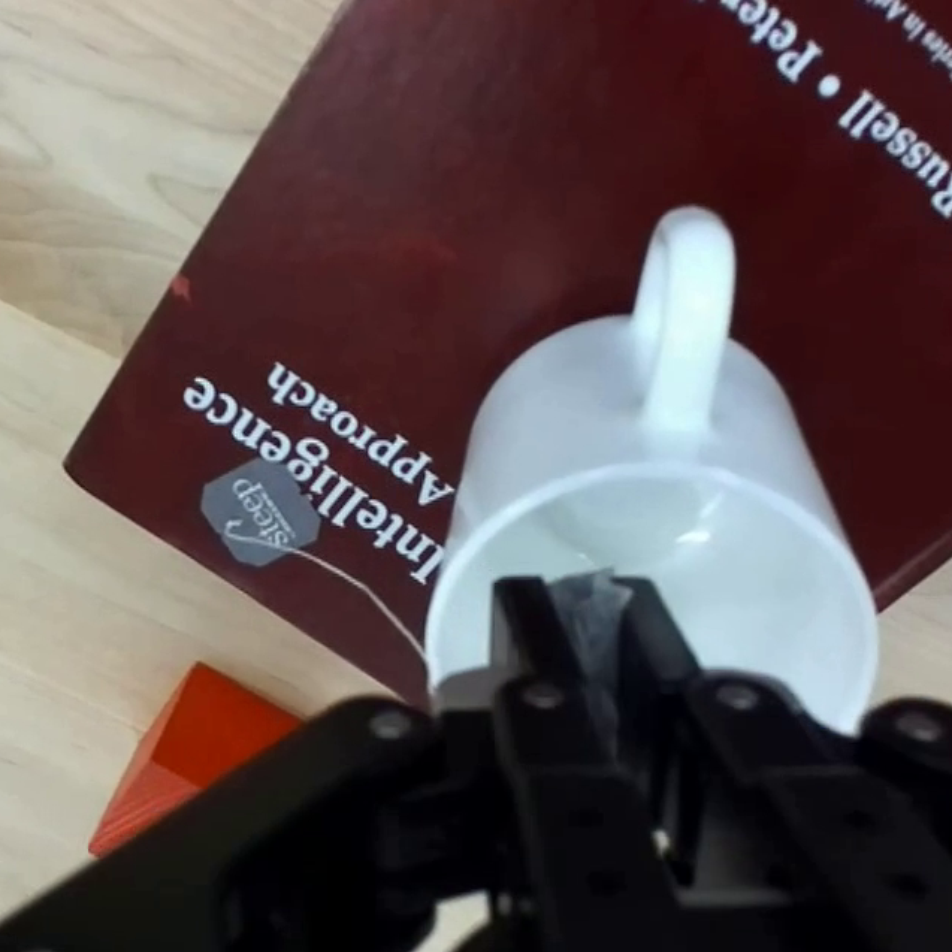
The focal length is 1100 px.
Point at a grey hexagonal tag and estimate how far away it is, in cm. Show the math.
Position in the image: (259, 513)
Edges: (237, 468), (282, 556)
Apparent size = √((282 - 237)² + (556 - 468)²) = 99 px
Real size ≈ 2.7 cm
Depth = focal length × real size / apparent size = 1100 × 2.7 / 99 = 30.0 cm
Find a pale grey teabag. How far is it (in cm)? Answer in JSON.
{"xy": [597, 634], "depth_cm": 16.4}
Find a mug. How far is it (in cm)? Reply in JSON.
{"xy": [764, 582], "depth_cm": 23.2}
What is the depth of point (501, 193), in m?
0.245
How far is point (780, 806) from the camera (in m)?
0.101
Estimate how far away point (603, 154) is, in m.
0.238
